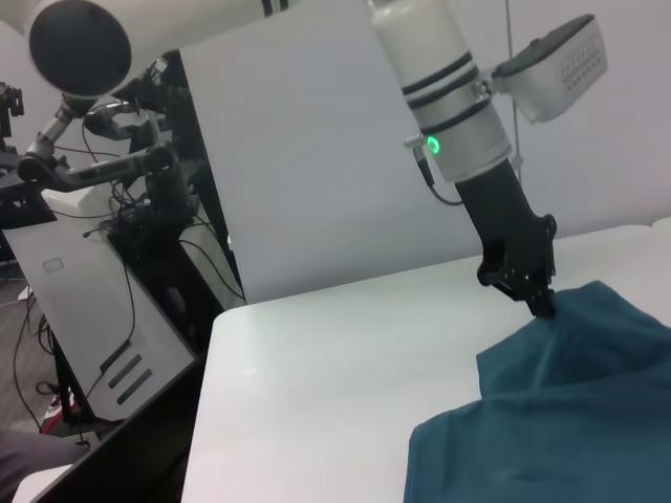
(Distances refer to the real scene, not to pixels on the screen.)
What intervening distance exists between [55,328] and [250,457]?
1.451 metres

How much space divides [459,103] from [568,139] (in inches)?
15.02

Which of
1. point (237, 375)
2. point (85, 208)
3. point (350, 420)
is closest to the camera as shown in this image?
point (350, 420)

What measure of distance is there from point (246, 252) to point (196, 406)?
21.4cm

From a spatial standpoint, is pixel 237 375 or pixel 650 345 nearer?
pixel 650 345

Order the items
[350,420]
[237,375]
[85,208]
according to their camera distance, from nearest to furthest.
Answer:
[350,420] < [237,375] < [85,208]

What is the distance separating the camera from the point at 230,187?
82.8 cm

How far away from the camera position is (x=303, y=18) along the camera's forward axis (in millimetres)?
737

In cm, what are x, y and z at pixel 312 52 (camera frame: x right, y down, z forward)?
(-3.4, -23.9, 75.6)

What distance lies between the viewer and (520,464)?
493 mm

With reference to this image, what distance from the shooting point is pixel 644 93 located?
796mm

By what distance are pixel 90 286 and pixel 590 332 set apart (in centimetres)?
151.0

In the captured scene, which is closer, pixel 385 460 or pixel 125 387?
pixel 385 460

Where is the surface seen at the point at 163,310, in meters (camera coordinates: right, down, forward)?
(-0.517, 0.163, 1.843)

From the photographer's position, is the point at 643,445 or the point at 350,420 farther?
the point at 350,420

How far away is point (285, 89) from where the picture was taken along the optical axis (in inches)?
30.44

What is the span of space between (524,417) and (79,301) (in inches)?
60.65

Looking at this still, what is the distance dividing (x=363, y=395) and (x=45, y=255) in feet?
4.554

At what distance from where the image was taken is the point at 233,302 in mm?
2055

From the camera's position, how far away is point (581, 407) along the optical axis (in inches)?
21.04

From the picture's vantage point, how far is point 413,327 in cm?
72.5

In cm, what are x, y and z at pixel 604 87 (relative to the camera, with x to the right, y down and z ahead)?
(32.3, -20.5, 78.8)

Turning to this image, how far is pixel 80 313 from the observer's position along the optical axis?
1.809 metres
